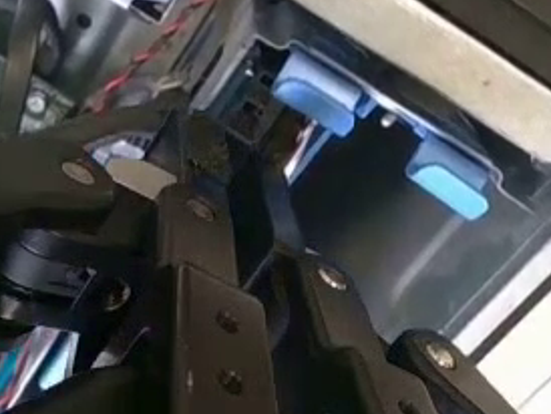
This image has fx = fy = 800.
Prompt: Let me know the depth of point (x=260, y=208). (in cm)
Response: 14

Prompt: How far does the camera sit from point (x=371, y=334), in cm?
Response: 12

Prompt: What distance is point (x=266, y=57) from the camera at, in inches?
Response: 6

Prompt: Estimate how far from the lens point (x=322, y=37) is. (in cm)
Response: 16

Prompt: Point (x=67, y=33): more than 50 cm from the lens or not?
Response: no

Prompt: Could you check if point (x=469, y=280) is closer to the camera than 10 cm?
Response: no

